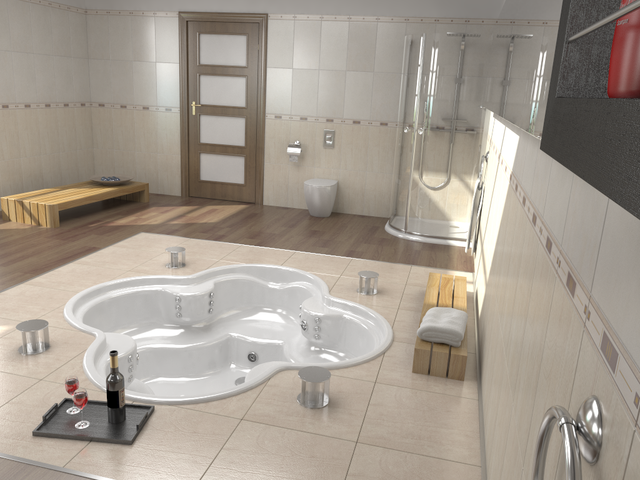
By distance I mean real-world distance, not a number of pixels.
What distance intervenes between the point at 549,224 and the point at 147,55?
20.1 feet

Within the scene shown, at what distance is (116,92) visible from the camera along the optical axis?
6.73 meters

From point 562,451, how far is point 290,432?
147cm

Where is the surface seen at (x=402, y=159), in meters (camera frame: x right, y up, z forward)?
(0.80, 0.79, 5.38)

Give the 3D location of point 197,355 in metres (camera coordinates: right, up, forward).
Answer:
(-0.86, -0.81, 3.89)

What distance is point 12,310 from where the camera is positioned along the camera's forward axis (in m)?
3.32

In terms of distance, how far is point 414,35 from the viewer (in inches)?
200

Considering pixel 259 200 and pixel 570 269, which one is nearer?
pixel 570 269

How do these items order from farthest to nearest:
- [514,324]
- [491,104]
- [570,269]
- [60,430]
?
[491,104], [60,430], [514,324], [570,269]

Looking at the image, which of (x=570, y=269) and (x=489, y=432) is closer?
(x=570, y=269)

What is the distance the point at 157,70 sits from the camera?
21.4ft

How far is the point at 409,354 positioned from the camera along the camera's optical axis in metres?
3.04

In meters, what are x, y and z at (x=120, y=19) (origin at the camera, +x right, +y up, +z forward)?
(-2.33, 2.59, 6.49)

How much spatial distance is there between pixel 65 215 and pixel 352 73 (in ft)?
10.9

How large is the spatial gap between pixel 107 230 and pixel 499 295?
391 centimetres

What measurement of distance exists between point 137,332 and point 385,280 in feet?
6.04

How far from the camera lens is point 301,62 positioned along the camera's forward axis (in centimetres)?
610

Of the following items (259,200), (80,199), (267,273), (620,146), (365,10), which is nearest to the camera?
(620,146)

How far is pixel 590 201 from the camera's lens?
39.7 inches

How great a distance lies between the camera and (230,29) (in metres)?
6.21

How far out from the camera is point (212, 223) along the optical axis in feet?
18.4

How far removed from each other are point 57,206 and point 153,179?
1.84 meters
